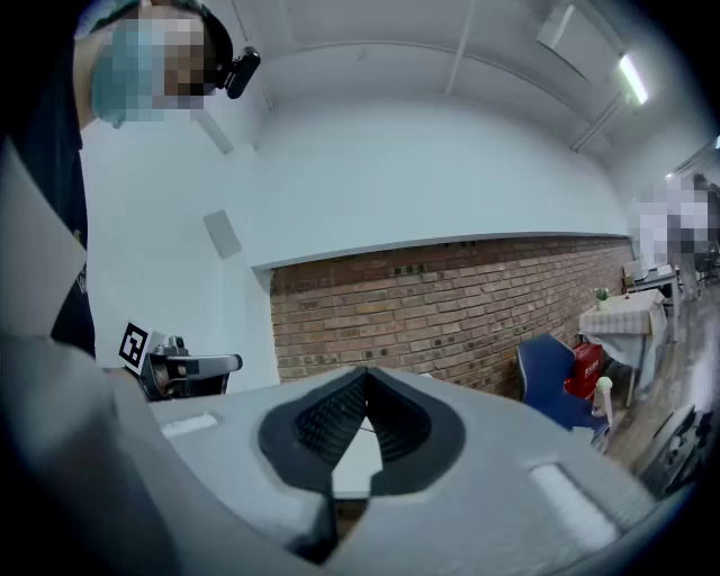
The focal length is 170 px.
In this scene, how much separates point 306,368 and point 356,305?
0.436 m

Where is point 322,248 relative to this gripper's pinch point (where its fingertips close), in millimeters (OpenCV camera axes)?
(-185, -226, 696)

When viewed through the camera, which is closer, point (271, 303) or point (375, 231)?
point (375, 231)

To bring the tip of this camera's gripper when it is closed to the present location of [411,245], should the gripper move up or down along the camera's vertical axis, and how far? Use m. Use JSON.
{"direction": "up", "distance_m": 0.252}

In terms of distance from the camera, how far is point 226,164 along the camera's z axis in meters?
0.684

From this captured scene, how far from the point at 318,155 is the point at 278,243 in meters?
0.623

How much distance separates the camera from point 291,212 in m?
0.840

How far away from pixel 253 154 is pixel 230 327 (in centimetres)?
117.2

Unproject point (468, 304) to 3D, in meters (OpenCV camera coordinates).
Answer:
(0.606, 0.117, 0.881)

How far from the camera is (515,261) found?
3.023 feet

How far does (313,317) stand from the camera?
894 millimetres

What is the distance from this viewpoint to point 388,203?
32.97 inches

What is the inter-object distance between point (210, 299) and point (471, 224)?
1304 mm

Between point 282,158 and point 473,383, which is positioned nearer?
point 473,383

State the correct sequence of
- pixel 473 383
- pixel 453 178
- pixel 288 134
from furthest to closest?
pixel 288 134 > pixel 453 178 > pixel 473 383

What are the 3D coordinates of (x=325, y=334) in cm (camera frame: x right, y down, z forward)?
(-19.3, 26.9, 87.4)

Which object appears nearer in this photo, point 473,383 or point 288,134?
point 473,383

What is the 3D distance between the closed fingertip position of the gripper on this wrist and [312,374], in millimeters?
884

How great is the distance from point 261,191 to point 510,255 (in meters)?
1.639

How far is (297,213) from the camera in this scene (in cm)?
83.8

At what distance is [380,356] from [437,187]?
98.1 centimetres

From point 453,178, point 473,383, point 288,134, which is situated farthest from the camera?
point 288,134

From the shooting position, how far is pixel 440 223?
0.813m

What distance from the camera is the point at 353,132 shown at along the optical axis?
948 millimetres

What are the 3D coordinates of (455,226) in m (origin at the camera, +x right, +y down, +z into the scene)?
(0.486, -0.300, 0.809)

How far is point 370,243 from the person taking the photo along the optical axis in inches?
31.55

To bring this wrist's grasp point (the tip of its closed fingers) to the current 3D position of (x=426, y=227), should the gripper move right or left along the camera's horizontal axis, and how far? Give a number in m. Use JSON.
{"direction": "right", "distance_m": 0.333}
